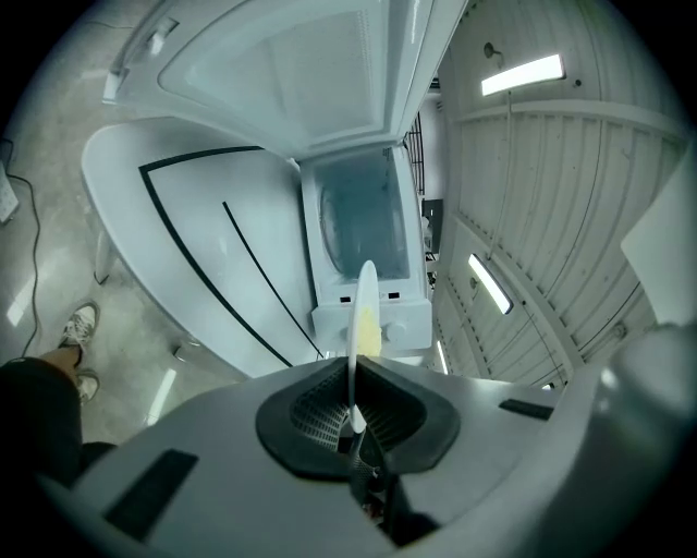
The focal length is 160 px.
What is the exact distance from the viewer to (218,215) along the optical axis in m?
0.145

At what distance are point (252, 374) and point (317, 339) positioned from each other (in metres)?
0.164

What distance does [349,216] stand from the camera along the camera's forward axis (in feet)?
1.800

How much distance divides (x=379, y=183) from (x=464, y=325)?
3606mm

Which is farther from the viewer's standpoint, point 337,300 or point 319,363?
point 337,300

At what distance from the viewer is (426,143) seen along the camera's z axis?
2.805m

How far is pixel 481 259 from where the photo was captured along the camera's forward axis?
2.354 metres

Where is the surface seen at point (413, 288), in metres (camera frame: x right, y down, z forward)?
(0.123, 0.020, 0.305)

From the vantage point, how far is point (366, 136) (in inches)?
9.43

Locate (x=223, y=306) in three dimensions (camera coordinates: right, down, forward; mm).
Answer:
(-132, 31, 148)

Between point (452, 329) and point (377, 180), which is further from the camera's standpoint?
point (452, 329)

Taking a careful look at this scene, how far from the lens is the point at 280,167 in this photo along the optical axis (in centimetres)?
26.5

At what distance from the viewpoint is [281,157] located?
26.6cm

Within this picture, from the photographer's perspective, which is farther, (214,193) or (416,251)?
(416,251)

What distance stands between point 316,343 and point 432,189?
407.0cm

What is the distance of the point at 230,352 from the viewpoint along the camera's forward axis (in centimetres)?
14.7

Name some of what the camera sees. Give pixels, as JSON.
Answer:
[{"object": "plate", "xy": [365, 306]}]

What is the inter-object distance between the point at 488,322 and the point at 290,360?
3.313 metres
